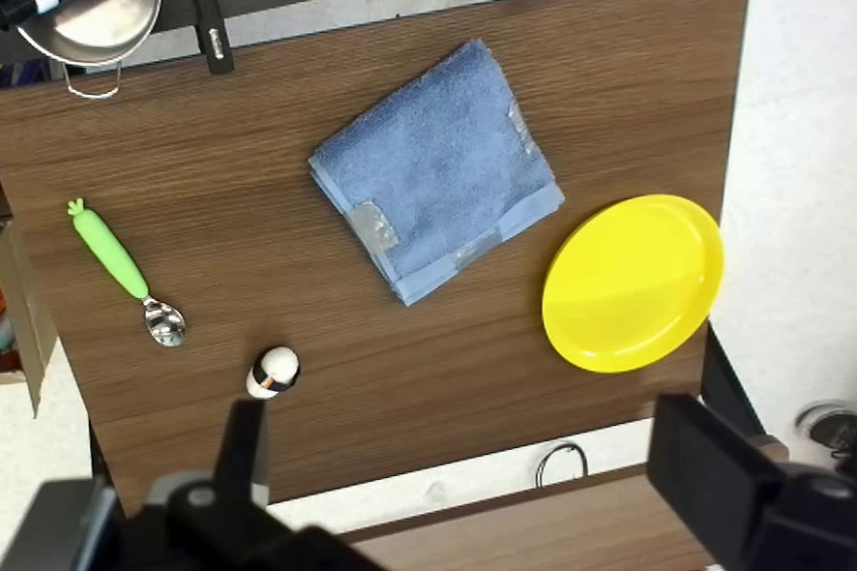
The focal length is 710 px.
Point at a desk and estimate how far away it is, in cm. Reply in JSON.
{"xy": [223, 215], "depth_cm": 59.5}
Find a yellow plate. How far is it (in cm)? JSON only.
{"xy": [634, 283], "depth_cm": 67.8}
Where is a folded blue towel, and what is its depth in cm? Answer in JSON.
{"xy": [437, 165], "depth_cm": 57.2}
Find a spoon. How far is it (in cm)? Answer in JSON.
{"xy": [109, 252], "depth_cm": 56.7}
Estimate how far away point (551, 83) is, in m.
0.583
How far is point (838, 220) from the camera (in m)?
1.468
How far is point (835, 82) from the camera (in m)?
1.326
